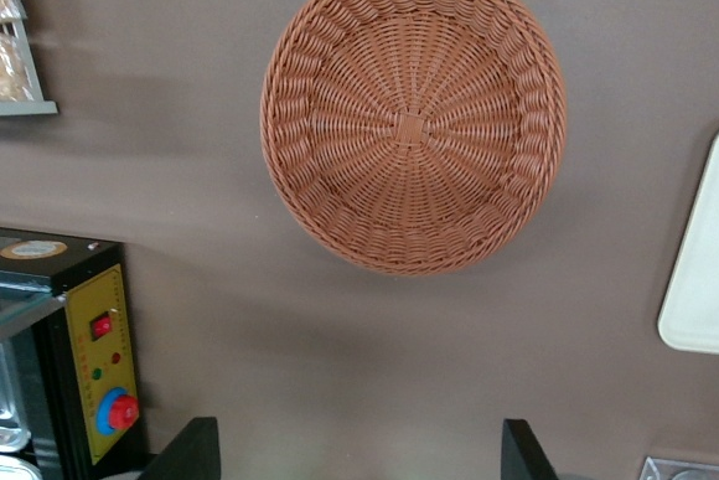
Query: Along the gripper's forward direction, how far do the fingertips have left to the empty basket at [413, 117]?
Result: 368 millimeters
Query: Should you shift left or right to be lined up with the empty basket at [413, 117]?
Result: right
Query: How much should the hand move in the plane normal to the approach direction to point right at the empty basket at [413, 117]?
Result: 28 millimeters right / 155 millimeters up
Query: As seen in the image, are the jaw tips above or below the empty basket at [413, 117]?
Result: below
